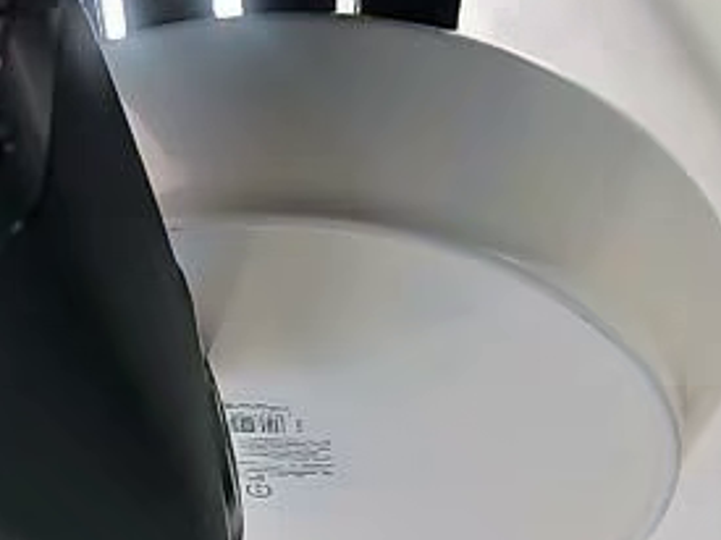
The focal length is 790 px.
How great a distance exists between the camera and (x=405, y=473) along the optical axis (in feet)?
0.572

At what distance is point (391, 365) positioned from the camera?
153mm

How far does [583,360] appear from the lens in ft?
0.496

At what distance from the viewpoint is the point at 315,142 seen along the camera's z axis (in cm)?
13.0

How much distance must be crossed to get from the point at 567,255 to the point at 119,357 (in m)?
0.088

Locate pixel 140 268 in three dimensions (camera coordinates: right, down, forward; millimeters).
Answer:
(-21, 0, 74)

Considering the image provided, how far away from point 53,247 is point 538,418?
0.389ft

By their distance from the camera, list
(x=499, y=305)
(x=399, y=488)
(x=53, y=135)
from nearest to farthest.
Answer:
1. (x=53, y=135)
2. (x=499, y=305)
3. (x=399, y=488)

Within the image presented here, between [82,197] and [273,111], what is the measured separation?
0.229 feet

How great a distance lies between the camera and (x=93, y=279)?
0.068 meters

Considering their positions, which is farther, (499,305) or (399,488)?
(399,488)

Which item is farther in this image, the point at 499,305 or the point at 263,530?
the point at 263,530

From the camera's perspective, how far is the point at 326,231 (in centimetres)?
12.9

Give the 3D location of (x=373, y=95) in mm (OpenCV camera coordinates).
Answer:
(2, -29, 133)

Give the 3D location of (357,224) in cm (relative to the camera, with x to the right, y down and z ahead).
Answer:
(-0.1, -0.8, 12.9)

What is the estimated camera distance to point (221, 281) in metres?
0.138

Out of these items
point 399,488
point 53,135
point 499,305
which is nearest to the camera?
point 53,135

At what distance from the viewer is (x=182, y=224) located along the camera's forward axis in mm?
129

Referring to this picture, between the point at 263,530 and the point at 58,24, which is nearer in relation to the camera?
the point at 58,24

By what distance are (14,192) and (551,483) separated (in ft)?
0.465

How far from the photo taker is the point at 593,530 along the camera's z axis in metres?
0.185

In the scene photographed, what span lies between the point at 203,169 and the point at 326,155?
0.067 feet
